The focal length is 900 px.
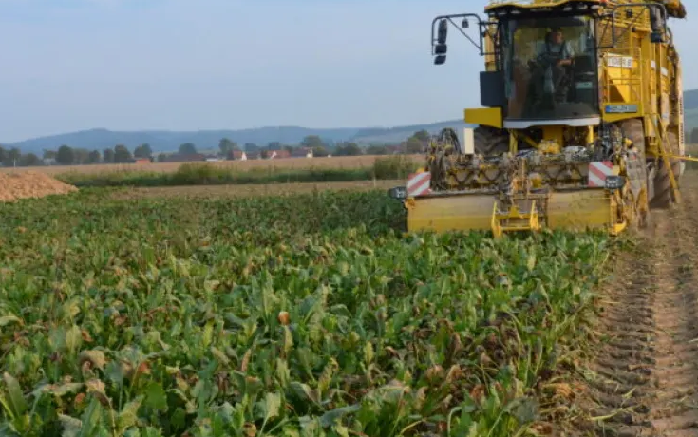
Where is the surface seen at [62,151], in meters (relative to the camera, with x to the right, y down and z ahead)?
(-22.31, -5.28, 71.76)

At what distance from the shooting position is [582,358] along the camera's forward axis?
5.72 meters

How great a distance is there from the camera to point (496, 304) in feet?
19.4

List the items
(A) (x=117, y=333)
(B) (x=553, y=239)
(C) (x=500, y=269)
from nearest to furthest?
1. (A) (x=117, y=333)
2. (C) (x=500, y=269)
3. (B) (x=553, y=239)

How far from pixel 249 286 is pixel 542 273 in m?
2.30

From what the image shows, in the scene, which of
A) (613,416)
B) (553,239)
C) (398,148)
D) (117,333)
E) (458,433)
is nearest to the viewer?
(458,433)

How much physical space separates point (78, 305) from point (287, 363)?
7.27 ft

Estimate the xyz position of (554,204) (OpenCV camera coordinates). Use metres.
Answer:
(2.40, -0.16, 10.43)

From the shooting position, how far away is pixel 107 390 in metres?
4.39

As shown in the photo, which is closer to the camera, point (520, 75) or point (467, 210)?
point (467, 210)

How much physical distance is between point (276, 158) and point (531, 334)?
5477cm

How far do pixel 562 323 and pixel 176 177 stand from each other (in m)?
33.5

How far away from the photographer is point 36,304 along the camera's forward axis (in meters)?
6.72

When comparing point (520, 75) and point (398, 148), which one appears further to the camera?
point (398, 148)

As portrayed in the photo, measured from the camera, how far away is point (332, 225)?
1283 centimetres

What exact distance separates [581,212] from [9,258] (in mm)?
6485

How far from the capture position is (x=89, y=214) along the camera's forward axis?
18088 mm

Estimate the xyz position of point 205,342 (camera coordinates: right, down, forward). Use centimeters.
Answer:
(-77, 67, 498)

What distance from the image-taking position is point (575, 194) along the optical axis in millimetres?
10373

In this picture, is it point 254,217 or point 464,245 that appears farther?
point 254,217

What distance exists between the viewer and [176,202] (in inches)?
823

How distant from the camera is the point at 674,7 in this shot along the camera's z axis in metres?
16.3

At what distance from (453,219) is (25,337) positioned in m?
6.11
